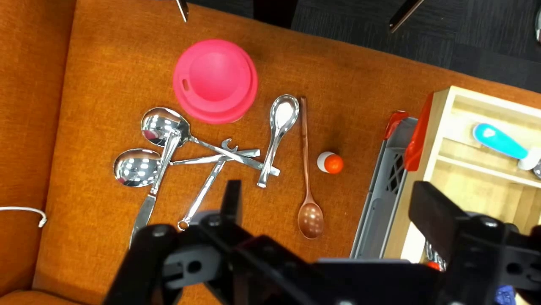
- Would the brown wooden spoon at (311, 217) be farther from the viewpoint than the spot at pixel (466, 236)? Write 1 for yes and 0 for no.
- 1
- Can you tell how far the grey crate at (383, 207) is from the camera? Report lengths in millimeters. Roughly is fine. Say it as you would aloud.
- Four hundred eighty-six millimetres.
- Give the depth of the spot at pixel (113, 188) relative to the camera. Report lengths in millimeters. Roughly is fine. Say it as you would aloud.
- Five hundred twenty-one millimetres.
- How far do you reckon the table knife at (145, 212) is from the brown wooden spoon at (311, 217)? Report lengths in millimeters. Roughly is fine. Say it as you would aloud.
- Two hundred seventy-seven millimetres.
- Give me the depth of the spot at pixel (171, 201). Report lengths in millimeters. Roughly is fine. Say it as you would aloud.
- Five hundred eighteen millimetres.
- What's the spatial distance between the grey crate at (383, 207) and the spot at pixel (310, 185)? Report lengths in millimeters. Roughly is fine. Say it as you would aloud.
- One hundred nineteen millimetres.
